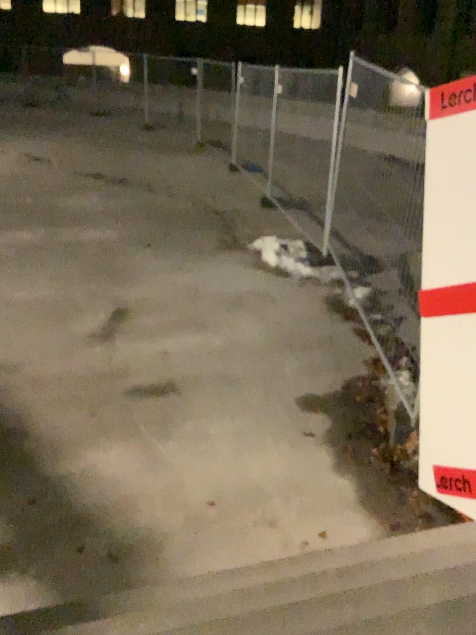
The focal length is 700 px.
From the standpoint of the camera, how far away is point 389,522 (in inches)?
138

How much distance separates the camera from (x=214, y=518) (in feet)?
11.5

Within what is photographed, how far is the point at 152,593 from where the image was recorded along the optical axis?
266 cm

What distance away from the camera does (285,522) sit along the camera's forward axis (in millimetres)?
3478

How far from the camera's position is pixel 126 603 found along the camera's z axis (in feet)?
8.45

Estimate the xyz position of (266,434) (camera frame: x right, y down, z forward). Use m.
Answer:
(0.18, 0.72, 4.28)

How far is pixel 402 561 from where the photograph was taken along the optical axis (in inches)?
103

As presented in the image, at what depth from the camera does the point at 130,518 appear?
347 cm

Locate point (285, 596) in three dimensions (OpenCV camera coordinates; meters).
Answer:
(0.17, 0.98, 2.44)

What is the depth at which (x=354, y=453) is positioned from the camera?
410cm

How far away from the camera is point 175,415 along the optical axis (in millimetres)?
4422

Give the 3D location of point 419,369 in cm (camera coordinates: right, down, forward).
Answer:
(99, 29, 381)
